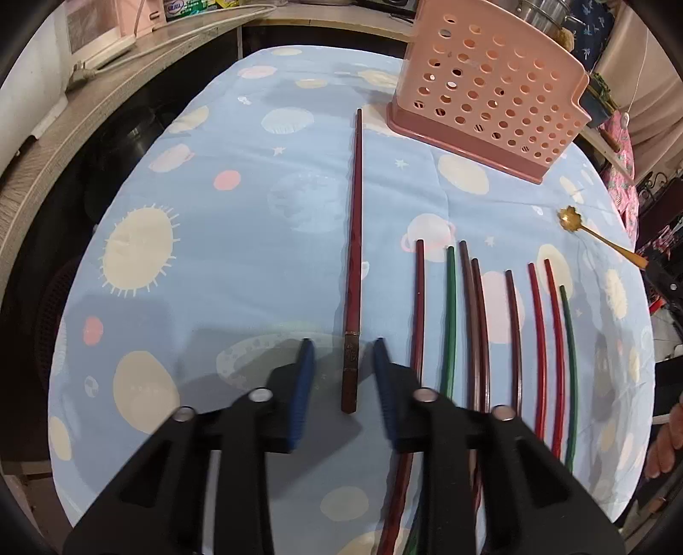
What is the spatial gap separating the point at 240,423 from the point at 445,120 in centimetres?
24.5

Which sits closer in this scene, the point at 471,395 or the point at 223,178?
the point at 471,395

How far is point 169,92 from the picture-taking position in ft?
0.976

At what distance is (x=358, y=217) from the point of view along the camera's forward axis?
158 mm

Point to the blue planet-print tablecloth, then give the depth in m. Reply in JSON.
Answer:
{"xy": [255, 205], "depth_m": 0.156}

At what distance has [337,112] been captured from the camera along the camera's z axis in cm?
20.9

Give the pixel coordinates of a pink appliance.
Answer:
(111,30)

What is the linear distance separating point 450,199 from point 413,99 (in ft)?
0.305

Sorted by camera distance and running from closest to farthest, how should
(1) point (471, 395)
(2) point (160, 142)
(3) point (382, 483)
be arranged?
1. (3) point (382, 483)
2. (1) point (471, 395)
3. (2) point (160, 142)

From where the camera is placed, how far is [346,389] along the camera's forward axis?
0.120 m

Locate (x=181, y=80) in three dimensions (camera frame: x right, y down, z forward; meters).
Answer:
(-0.284, -0.345, 0.297)

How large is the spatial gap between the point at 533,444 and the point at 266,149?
224 millimetres

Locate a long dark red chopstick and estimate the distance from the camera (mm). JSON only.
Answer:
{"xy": [354, 238], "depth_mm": 152}

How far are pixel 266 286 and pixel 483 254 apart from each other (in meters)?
0.142

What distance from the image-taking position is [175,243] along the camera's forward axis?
13.8 cm

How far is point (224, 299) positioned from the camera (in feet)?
0.427

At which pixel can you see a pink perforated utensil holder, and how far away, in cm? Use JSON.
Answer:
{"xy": [490, 98], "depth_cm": 15.2}

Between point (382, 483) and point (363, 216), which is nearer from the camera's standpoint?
point (382, 483)

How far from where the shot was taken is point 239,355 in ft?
0.394

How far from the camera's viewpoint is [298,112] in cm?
20.3

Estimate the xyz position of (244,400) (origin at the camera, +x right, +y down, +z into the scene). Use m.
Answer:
(-0.031, 0.039, 0.073)
